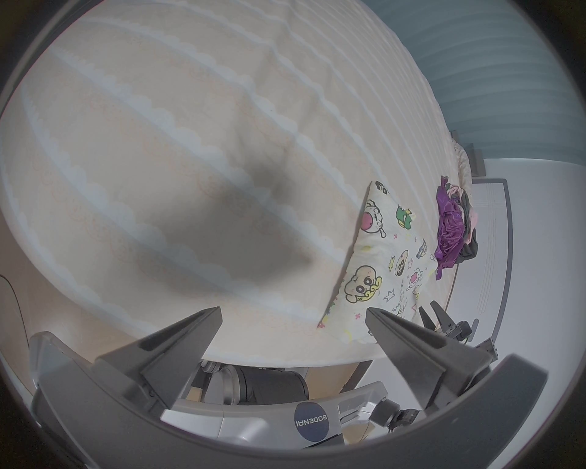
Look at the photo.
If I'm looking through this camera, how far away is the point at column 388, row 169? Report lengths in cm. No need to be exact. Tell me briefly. Maybe 23 centimetres.
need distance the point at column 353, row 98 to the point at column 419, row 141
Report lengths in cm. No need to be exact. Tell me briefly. Approximately 29 centimetres.
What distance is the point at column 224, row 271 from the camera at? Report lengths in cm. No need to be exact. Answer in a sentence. The point at column 224, row 271 sits about 12 centimetres away.
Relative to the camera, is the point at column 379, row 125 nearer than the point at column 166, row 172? no
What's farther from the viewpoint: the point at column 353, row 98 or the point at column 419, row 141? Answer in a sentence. The more distant is the point at column 419, row 141.
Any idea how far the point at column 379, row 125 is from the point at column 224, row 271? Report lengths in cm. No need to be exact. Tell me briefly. Looks like 31 centimetres.
